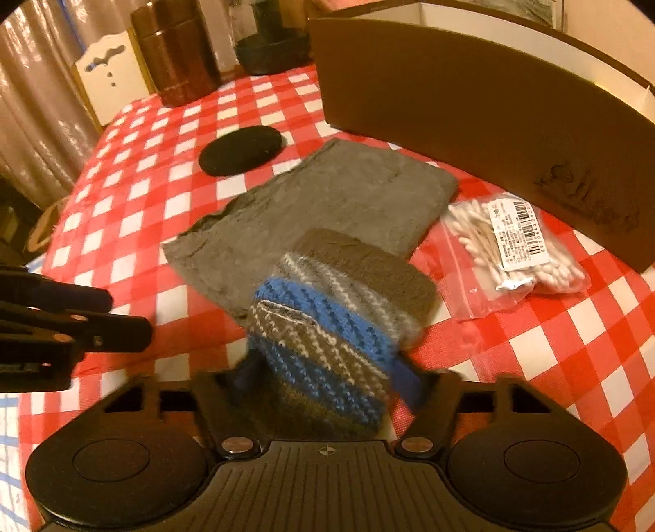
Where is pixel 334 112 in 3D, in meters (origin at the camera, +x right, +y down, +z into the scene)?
(0.007, -0.165, 0.264)

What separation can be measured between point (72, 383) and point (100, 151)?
0.384 meters

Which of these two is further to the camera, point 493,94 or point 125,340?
point 493,94

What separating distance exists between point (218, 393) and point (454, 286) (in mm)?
150

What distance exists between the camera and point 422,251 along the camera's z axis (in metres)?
0.195

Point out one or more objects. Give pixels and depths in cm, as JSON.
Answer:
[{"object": "striped knit", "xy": [328, 327], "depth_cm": 12.3}]

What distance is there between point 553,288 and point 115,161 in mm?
499

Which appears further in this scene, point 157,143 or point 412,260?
point 157,143

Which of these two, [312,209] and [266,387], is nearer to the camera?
[266,387]

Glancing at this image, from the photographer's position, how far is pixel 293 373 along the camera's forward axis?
123 millimetres

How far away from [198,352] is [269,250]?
81 millimetres

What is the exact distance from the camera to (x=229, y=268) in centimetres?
19.3

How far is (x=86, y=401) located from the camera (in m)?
0.162

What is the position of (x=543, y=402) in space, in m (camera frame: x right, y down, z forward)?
(0.061, 0.033, 0.065)

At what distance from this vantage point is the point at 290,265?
0.490ft

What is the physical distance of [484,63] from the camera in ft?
0.461

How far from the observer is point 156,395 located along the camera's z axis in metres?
0.072

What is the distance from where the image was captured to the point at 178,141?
318 mm
